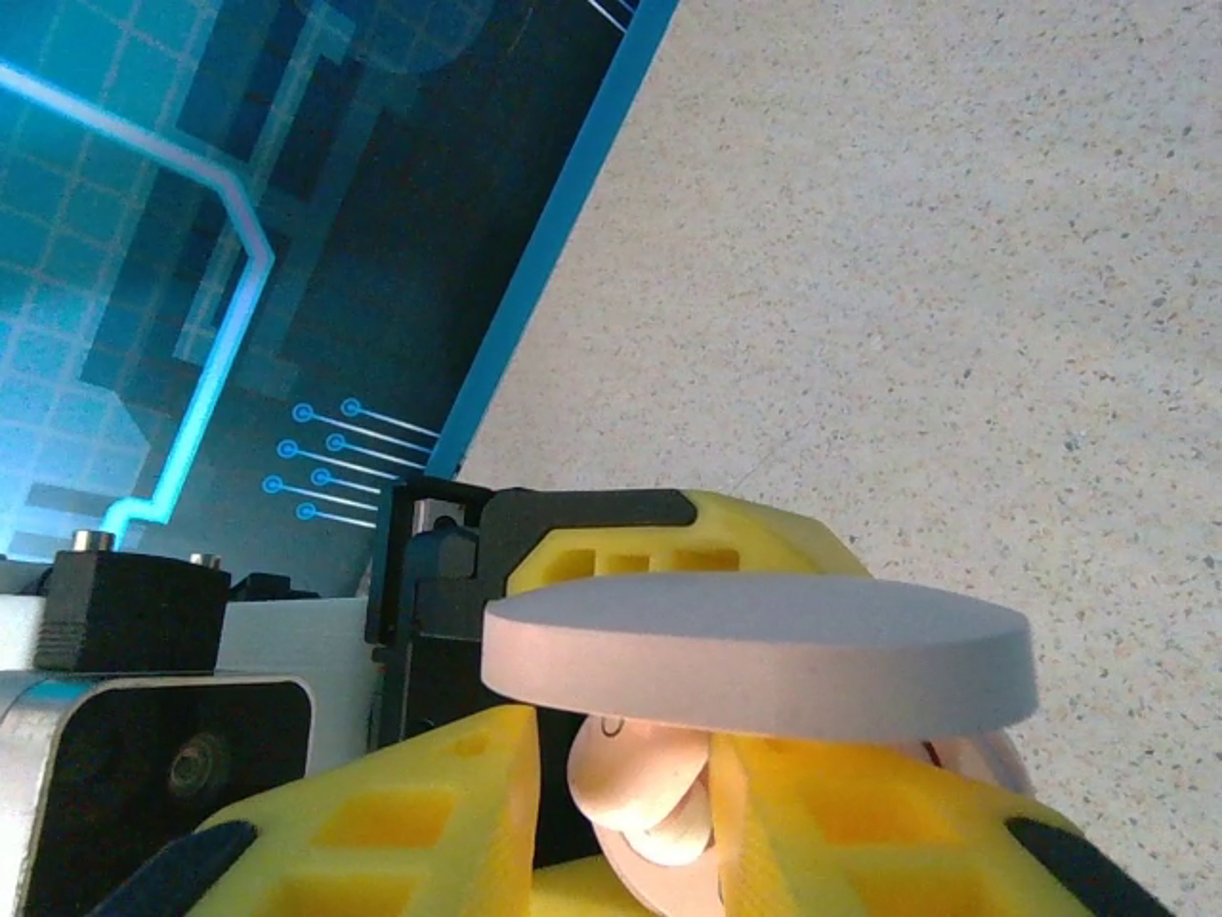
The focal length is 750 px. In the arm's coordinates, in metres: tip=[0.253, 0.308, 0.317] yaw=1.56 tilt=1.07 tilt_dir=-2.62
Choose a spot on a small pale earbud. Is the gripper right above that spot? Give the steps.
Small pale earbud: at (634, 768)
Spot straight below the gripper: (655, 745)
Offset right in the picture ≈ -0.004 m
Offset up in the picture ≈ -0.003 m
Picture right, in the arm's axes = (cos(yaw), sin(yaw)) = (cos(1.56), sin(1.56)) = (0.011, 1.000)
Picture up, in the arm's axes = (-sin(yaw), cos(yaw)) = (-1.000, 0.011)
Move = offset right × picture right + offset up × picture up = -0.004 × (0.011, 1.000) + (-0.003) × (-1.000, 0.011) = (0.003, -0.004) m
New position = tip + move = (0.253, 0.308) + (0.003, -0.004) = (0.256, 0.304) m
Distance to move = √(0.003² + (-0.004)²) = 0.005 m
Lined up (within 0.02 m)? 0.005 < 0.02, so yes
